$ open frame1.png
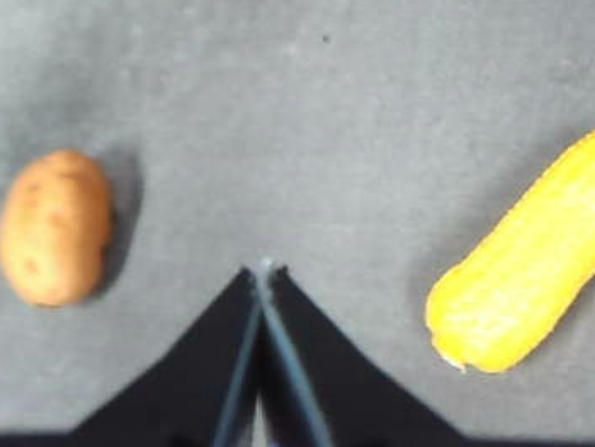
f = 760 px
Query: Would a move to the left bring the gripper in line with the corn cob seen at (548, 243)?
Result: no
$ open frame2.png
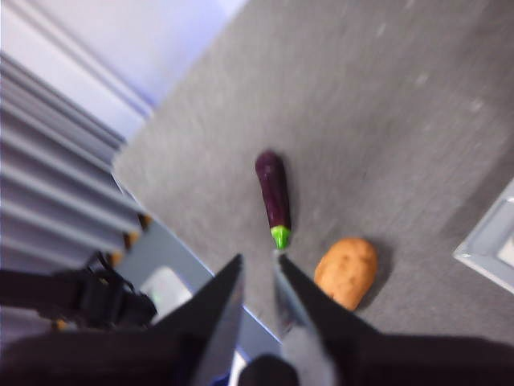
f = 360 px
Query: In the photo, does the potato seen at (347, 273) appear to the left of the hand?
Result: no
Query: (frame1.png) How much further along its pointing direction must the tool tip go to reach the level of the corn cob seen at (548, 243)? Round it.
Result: 6 in ahead.
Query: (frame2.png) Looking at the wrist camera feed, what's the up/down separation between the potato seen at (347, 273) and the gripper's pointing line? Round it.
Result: Just 6 in down.
